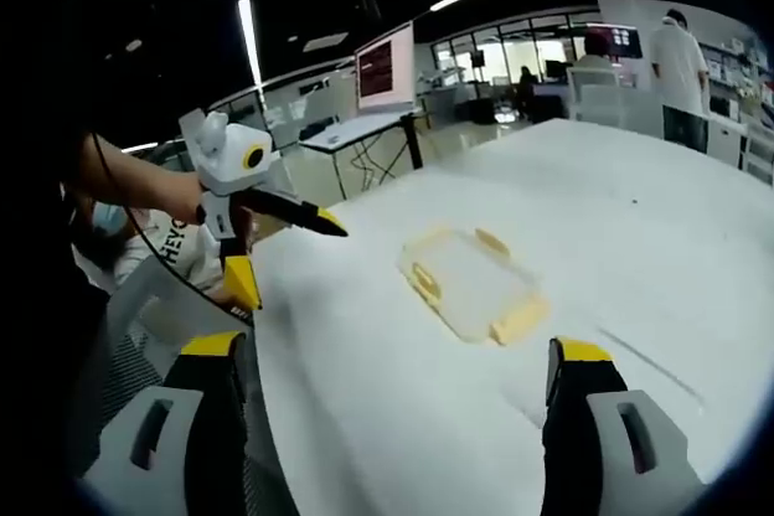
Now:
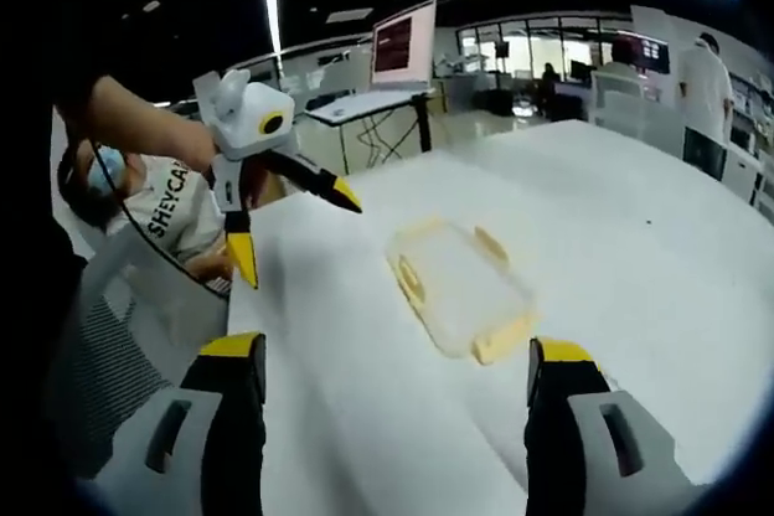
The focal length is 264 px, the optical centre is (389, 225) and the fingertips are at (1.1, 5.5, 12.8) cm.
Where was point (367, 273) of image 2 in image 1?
[382, 283]
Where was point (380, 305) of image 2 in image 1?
[399, 308]
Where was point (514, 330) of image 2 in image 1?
[525, 314]
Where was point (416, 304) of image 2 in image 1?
[432, 302]
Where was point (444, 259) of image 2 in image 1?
[452, 261]
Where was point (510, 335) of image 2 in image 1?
[521, 316]
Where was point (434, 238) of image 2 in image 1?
[443, 245]
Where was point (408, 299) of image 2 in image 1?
[424, 299]
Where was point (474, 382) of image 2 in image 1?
[496, 361]
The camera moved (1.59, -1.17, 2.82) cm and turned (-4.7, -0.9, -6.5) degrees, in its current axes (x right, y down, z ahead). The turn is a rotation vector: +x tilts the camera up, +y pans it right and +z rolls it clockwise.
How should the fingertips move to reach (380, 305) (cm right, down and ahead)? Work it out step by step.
In image 1: (399, 308)
Lens distortion: small
With the camera's turn undone = (399, 308) rotated by (4.7, 0.9, 6.5) degrees = (395, 286)
Parallax in y = 286 − 305 = -19 px
Pixels from centre = 286 − 225 = 61 px
Depth = (focal length × move down − pixels from centre × move ahead) ÷ parallax = (264 × (-1.17) − 61 × 2.82) ÷ (-19) = (-308.88 − 172.02) ÷ (-19) = -480.9 ÷ (-19) = 25.3 cm
Right of the camera ≈ -0.9 cm
Down from the camera ≈ 7.9 cm
From the fingertips = (right, down, depth) − fingertips = (-0.9, 7.9, 25.3) − (1.1, 5.5, 12.8) = (-2.0, 2.4, 12.5) cm
Between the fingers? no
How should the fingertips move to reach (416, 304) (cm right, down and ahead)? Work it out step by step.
In image 1: (432, 302)
Lens distortion: small
With the camera's turn undone = (432, 302) rotated by (4.7, 0.9, 6.5) degrees = (428, 284)
Parallax in y = 284 − 304 = -20 px
Pixels from centre = 284 − 225 = 59 px
Depth = (focal length × move down − pixels from centre × move ahead) ÷ parallax = (264 × (-1.17) − 59 × 2.82) ÷ (-20) = (-308.88 − 166.38) ÷ (-20) = -475.26 ÷ (-20) = 23.8 cm
Right of the camera ≈ 2.5 cm
Down from the camera ≈ 7.3 cm
From the fingertips = (right, down, depth) − fingertips = (2.5, 7.3, 23.8) − (1.1, 5.5, 12.8) = (1.4, 1.8, 11.0) cm
Between the fingers? no
